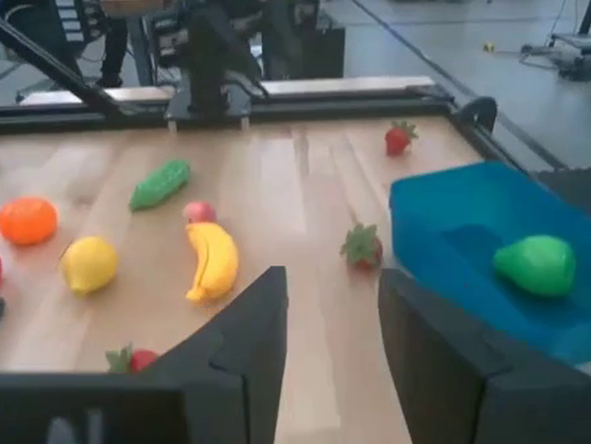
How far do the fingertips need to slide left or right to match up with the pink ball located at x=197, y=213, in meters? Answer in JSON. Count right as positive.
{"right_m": -0.106}

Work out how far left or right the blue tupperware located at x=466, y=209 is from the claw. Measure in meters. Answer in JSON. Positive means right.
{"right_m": 0.163}

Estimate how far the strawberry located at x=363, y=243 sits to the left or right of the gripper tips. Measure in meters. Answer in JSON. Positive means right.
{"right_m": 0.052}

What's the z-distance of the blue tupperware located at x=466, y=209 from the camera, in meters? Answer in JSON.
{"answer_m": 0.431}

